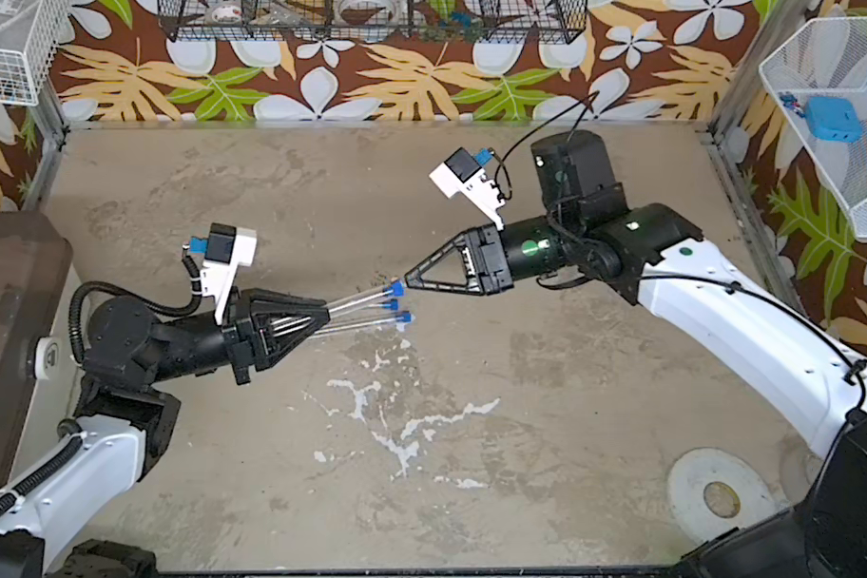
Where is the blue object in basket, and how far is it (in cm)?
(830, 118), 87.1 cm
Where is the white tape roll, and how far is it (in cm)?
(713, 492), 84.0 cm
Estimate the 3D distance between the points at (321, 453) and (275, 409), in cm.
8.7
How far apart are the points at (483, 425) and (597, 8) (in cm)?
65.2
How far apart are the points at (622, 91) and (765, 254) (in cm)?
35.0
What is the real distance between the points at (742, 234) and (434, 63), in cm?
56.7
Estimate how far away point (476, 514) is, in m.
0.828
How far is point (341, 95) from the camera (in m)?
1.234
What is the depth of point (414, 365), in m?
0.945
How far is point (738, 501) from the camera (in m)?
0.831
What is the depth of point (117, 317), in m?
0.614
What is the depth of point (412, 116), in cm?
126.4
